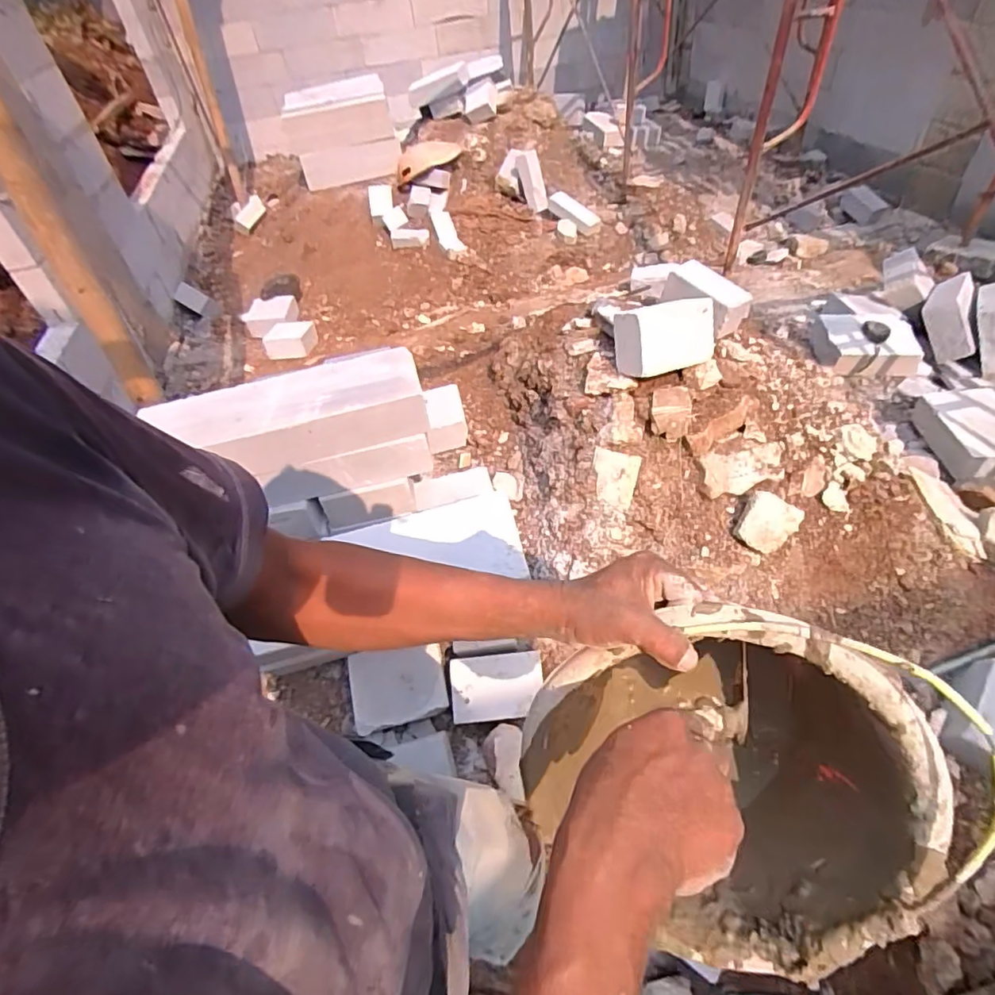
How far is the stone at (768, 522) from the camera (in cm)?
127.9
